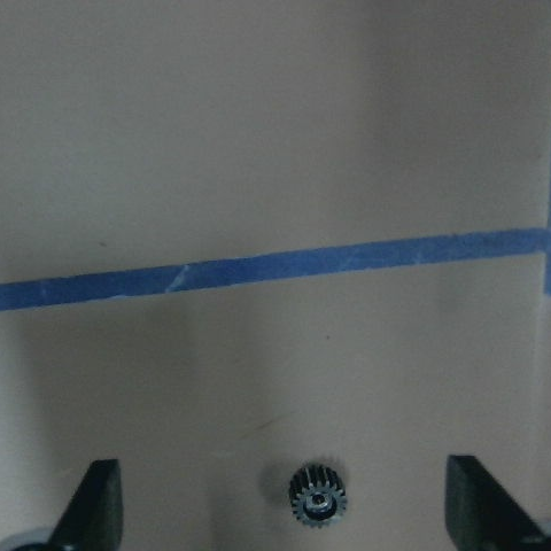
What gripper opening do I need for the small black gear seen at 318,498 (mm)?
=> 21 mm
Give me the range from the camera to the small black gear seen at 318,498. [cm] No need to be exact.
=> 21 cm
